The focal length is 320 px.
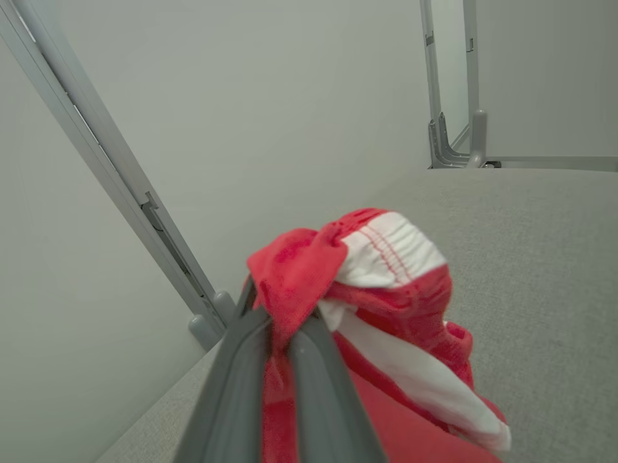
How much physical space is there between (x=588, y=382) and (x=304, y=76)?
716 millimetres

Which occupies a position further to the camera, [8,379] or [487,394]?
[8,379]

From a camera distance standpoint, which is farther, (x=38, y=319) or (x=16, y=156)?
(x=38, y=319)

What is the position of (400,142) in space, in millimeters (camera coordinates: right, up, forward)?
(293, 289, 1063)

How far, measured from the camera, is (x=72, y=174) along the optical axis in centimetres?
44.0

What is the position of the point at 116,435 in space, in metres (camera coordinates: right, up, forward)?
(-0.359, -0.382, 0.537)

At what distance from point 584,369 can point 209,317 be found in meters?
0.60

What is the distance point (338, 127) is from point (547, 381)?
0.73 meters

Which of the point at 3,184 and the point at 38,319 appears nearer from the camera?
the point at 3,184

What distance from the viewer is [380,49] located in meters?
0.91

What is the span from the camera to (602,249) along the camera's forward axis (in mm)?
324

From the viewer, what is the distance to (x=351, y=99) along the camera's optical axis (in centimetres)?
86.0

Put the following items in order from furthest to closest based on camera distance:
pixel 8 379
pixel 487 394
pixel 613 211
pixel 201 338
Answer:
pixel 201 338 → pixel 8 379 → pixel 613 211 → pixel 487 394

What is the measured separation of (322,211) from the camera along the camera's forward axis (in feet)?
2.85

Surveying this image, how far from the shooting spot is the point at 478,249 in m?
0.37

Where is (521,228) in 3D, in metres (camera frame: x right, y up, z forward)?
(0.246, 0.003, 0.381)

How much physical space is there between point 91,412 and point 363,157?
87.7 cm

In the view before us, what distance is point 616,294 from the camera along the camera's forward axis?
0.916ft

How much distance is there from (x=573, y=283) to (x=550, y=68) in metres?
0.84

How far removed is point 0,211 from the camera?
0.38 meters

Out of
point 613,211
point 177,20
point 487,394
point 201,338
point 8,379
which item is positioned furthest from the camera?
point 201,338

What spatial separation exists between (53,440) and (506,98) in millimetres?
1357

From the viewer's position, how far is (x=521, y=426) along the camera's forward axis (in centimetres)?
21.4
